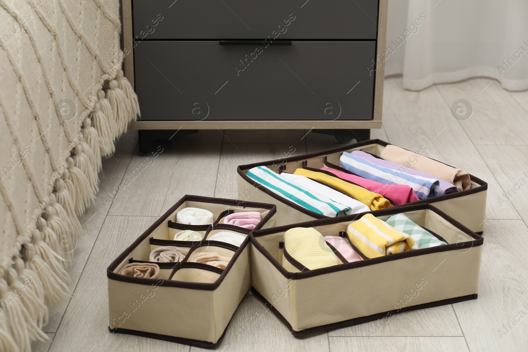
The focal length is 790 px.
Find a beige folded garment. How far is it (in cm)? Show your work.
Pixel: (427, 166)
Edge pixels: (382, 150), (470, 182)
Apparent size = √((470 − 382)² + (182 − 150)²) = 94 px
True size ≈ 16.0 cm
Depth = focal length × true size ÷ apparent size = 790 × 16.0 ÷ 94 = 134.5 cm
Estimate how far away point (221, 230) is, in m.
1.17
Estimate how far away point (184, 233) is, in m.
1.18
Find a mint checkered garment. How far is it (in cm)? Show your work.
Pixel: (414, 231)
Edge pixels: (389, 216), (446, 243)
Apparent size = √((446 − 389)² + (243 − 216)²) = 63 px
True size ≈ 9.2 cm
Depth = focal length × true size ÷ apparent size = 790 × 9.2 ÷ 63 = 115.4 cm
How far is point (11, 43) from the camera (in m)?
1.02
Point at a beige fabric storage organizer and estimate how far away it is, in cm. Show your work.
Pixel: (294, 213)
Edge pixels: (237, 177), (484, 200)
Apparent size = √((484 − 237)² + (200 − 177)²) = 248 px
True size ≈ 39.6 cm
Depth = focal length × true size ÷ apparent size = 790 × 39.6 ÷ 248 = 126.1 cm
